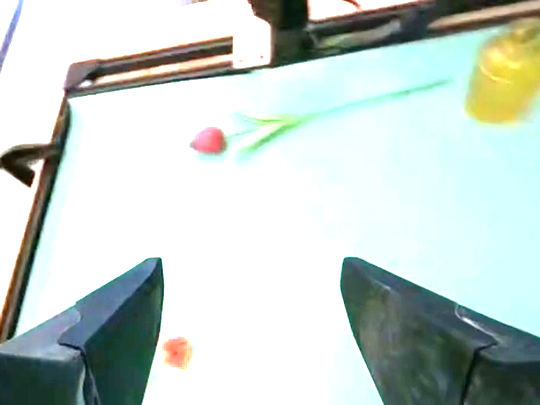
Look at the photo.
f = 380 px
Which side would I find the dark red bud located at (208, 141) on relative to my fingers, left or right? With the gripper as reference, the dark red bud located at (208, 141) sits to the left.
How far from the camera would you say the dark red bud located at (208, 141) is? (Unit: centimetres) From the look of it, the dark red bud located at (208, 141) is 49.6 cm from the camera.
